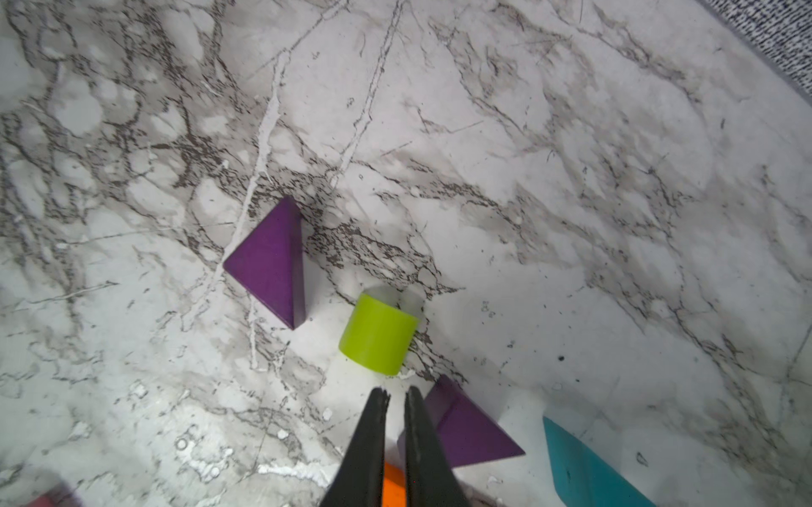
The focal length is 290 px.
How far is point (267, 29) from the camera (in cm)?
17.1
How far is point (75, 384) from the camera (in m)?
0.138
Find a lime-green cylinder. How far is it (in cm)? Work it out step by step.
Location: (377, 334)
Opposite edges: (348, 322), (407, 350)
Size in pixels = √((407 − 348)² + (350 − 322)²) = 65 px
Real size ≈ 3.3 cm
Distance = focal length × real size / size in pixels = 290 × 3.3 / 65 = 14.7 cm
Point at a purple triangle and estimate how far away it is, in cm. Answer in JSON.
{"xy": [469, 429], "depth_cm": 13.0}
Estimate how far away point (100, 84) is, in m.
0.156
